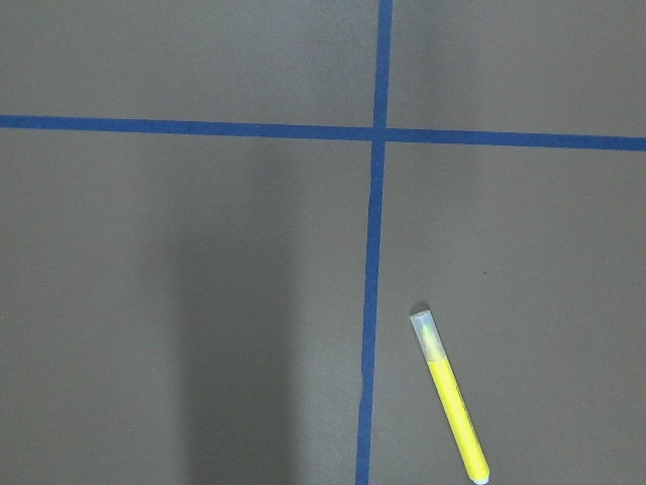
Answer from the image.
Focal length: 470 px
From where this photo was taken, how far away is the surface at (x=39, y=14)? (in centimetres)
36.6
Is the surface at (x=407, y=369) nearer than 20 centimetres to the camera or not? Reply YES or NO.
NO
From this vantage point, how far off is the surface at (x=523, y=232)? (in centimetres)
35.4
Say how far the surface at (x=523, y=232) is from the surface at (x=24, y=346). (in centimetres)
40.1
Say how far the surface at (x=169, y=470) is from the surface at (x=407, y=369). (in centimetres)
20.4
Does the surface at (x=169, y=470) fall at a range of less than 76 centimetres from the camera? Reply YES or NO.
YES
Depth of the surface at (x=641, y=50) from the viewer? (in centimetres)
34.8
